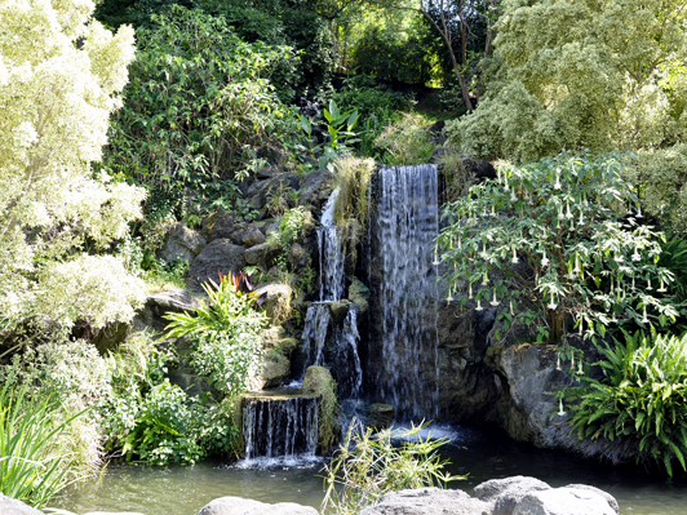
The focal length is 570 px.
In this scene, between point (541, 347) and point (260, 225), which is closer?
point (541, 347)

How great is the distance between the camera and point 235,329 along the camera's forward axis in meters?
8.43

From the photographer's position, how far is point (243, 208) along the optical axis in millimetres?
11738

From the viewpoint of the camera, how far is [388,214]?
1071cm

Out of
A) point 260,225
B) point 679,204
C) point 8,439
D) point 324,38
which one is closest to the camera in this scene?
point 8,439

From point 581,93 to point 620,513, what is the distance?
6.70 m

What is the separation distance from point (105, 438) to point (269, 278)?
3778mm

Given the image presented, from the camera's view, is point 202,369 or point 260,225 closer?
point 202,369

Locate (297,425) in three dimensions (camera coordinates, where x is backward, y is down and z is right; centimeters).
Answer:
(-760, 223, -61)

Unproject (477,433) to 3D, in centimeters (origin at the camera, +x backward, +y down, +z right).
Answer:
(-884, 271, 206)

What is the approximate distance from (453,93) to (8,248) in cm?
1384

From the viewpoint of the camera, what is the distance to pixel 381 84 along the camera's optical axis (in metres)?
18.4

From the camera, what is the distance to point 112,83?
741 cm

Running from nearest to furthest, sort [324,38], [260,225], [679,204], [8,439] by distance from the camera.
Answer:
[8,439] < [679,204] < [260,225] < [324,38]

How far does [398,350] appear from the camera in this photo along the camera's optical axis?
32.4 feet

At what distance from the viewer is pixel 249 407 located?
751cm

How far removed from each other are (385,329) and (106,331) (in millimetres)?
4527

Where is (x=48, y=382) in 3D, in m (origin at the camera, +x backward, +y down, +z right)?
(-6.67, 1.46, -3.44)

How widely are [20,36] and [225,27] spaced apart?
7.41m

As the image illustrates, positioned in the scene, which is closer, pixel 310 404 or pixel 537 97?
pixel 310 404

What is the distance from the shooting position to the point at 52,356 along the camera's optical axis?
665 cm

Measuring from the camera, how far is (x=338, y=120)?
1292 centimetres

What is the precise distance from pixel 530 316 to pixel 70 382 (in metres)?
5.78
